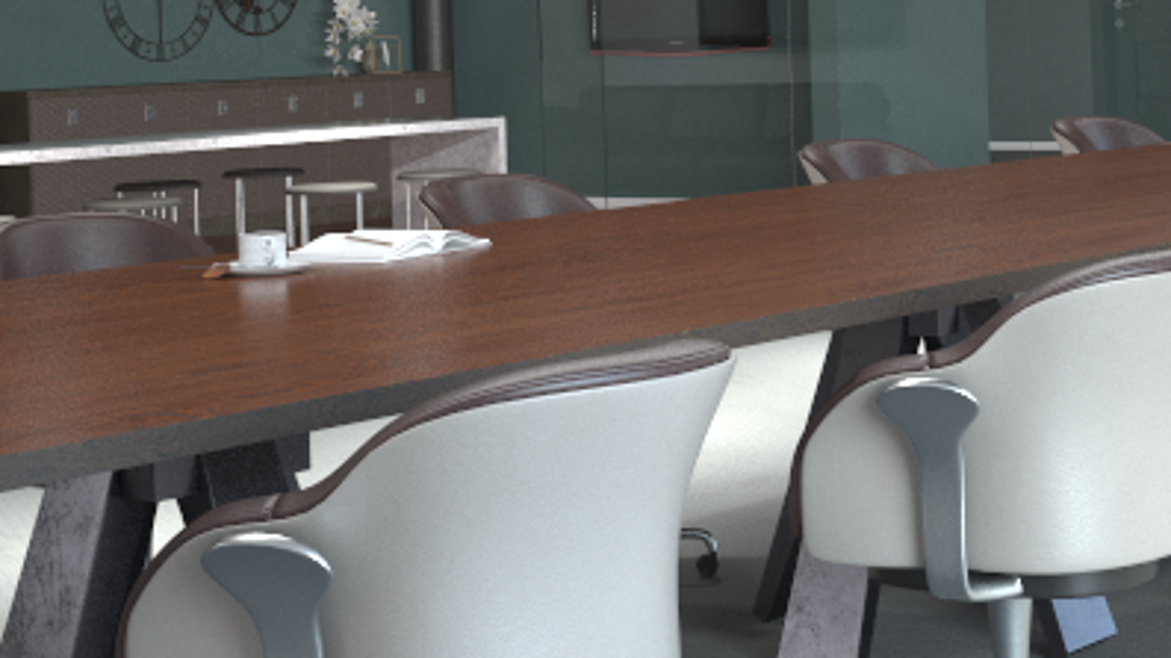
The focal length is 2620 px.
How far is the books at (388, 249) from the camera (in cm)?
400.5
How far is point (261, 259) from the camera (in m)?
3.708
